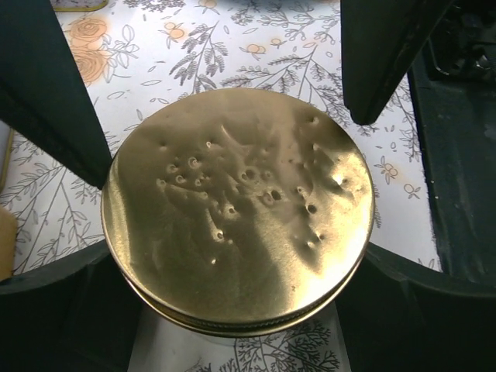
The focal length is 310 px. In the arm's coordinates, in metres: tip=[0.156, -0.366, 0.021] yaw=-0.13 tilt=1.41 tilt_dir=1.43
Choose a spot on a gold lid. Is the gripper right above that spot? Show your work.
Gold lid: pixel (238, 199)
Where the gripper would land: (239, 225)
Error right in the image ≈ -0.003 m
Error up in the image ≈ -0.018 m (as if seen from straight overhead; perspective puts the point's pixel above the landing spot)
Image right, in the arm's axes = (cos(yaw), sin(yaw)) = (cos(-0.13), sin(-0.13)) = (0.992, -0.130)
Image up, in the arm's axes = (-sin(yaw), cos(yaw)) = (0.130, 0.992)
Move = error right · image right + error up · image up = -0.003 · (0.992, -0.130) + (-0.018) · (0.130, 0.992) = (-0.005, -0.017) m
Target = tip + move = (0.156, -0.366) + (-0.005, -0.017) = (0.151, -0.383) m
Length of the move = √((-0.005)² + (-0.017)²) = 0.018 m
Lined up (within 0.02 m)? 0.018 < 0.02, so yes
